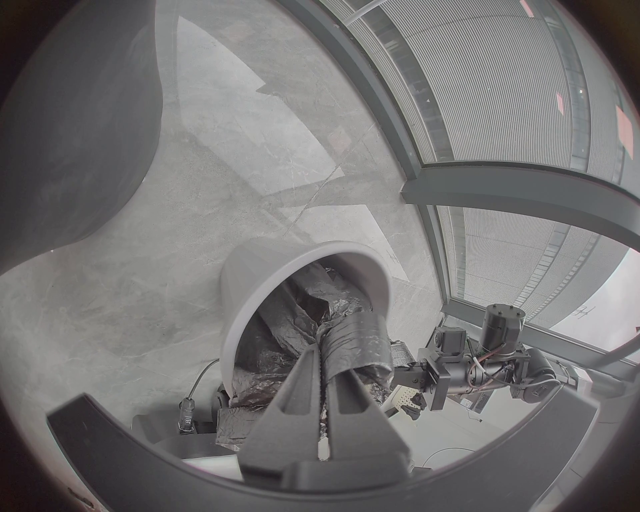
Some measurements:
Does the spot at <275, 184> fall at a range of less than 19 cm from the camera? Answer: no
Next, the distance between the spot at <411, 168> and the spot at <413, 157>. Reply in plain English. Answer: Just about 4.3 cm.
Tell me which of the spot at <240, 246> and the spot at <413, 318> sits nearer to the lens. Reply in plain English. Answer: The spot at <240, 246>.
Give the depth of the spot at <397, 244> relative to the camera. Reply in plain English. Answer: That's 67.3 cm.
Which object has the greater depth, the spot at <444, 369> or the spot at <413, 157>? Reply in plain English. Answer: the spot at <413, 157>
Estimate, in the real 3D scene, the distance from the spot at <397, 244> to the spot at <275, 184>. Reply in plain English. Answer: About 54.5 cm apart.
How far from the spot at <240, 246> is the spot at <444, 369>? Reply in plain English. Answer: It comes to 37.0 cm.
